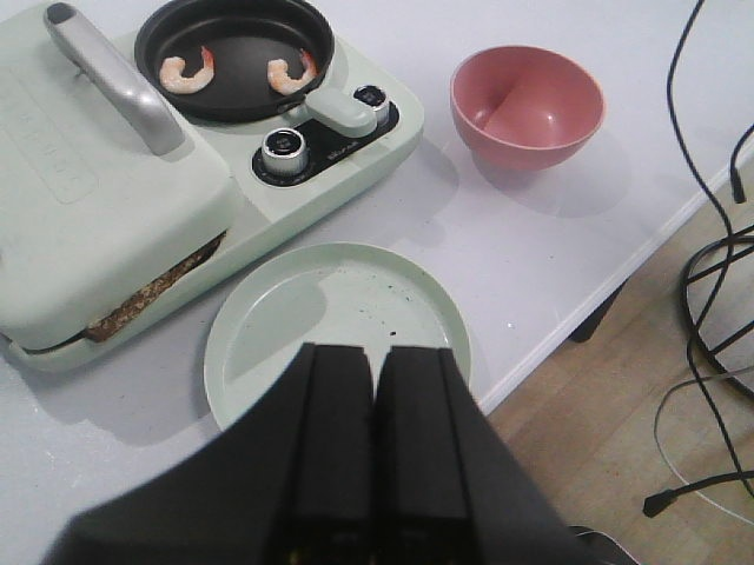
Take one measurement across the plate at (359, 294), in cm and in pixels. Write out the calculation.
True size ≈ 18.1 cm
Edges: (206, 348), (452, 302)
Size in pixels = √((452 - 206)² + (348 - 302)²) = 250 px
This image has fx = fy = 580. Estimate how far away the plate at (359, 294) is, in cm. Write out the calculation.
Distance = focal length × true size / size in pixels = 580 × 18.1 / 250 = 42.0 cm
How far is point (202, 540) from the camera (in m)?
0.060
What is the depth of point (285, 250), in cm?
47.0
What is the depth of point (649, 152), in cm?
55.9
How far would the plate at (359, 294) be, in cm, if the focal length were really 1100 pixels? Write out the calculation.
Distance = focal length × true size / size in pixels = 1100 × 18.1 / 250 = 79.6 cm
